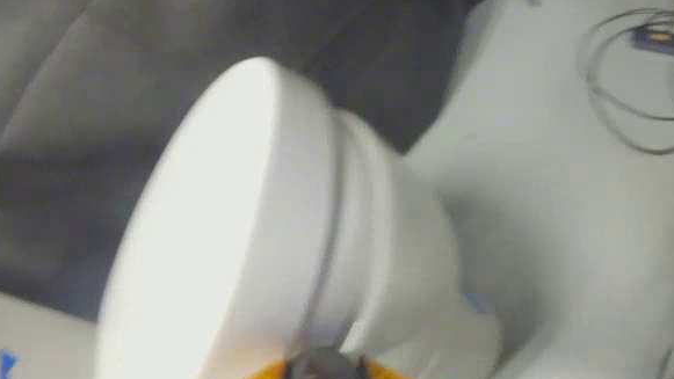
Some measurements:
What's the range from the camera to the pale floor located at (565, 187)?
roughly 51.0 cm
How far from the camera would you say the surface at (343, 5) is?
roughly 62.9 cm
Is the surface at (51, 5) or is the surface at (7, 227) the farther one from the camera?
the surface at (7, 227)
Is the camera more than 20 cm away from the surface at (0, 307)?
yep
